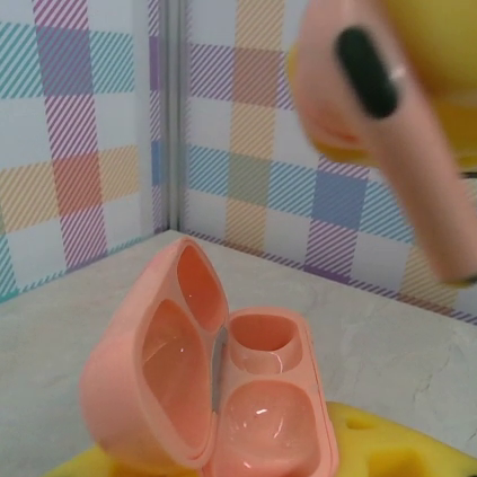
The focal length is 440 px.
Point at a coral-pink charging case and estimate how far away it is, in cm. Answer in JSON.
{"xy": [192, 385], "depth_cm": 7.2}
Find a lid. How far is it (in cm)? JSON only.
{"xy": [161, 320], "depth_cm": 7.3}
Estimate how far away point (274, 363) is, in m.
0.095
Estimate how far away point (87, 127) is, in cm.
68.7
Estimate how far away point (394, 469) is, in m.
0.069
